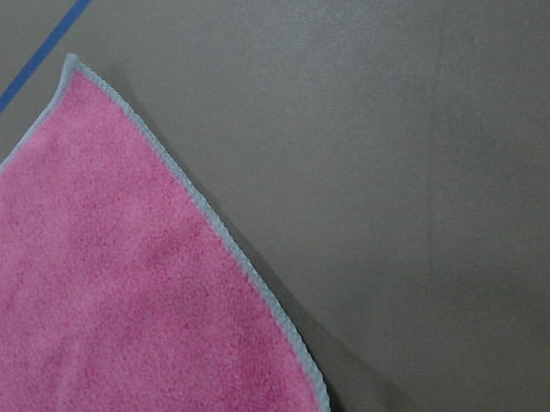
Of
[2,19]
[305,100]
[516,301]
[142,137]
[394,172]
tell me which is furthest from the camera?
[2,19]

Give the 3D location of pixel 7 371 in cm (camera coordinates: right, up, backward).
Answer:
(-13.8, -8.6, -23.9)

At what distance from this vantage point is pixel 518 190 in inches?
6.49

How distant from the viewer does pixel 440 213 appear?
0.571ft

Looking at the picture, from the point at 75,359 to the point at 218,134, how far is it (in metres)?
0.13

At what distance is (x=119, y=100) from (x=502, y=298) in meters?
0.20

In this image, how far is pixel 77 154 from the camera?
248 millimetres

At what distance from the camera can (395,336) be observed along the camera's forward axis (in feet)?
0.57

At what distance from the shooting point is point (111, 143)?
0.24 metres

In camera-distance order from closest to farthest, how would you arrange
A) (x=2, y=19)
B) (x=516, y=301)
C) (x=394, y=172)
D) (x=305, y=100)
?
(x=516, y=301) < (x=394, y=172) < (x=305, y=100) < (x=2, y=19)

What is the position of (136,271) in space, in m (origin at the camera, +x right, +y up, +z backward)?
(-0.065, -0.031, -0.217)

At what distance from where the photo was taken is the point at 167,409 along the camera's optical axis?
0.645ft

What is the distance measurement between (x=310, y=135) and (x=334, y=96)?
0.065 feet

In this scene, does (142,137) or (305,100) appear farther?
(142,137)

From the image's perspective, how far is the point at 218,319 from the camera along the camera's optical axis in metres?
0.20

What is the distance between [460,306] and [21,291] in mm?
216

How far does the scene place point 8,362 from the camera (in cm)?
24.0

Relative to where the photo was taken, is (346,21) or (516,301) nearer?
(516,301)

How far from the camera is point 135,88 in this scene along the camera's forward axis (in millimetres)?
245

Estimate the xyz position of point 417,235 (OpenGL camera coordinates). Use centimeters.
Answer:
(5.4, -1.1, -17.6)

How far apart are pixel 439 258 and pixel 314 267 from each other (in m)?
0.05

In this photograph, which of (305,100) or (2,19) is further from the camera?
(2,19)

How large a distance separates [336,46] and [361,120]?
0.04 m
